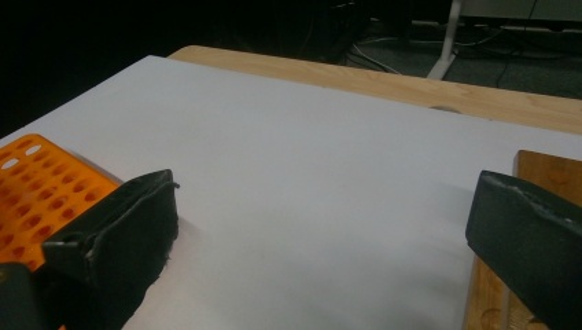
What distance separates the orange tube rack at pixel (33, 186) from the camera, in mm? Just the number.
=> 280
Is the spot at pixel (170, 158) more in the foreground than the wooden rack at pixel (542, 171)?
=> No.
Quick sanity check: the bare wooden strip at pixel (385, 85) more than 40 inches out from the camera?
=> No.
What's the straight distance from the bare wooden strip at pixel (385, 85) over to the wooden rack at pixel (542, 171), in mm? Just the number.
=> 296
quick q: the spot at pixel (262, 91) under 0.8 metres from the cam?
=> Yes.
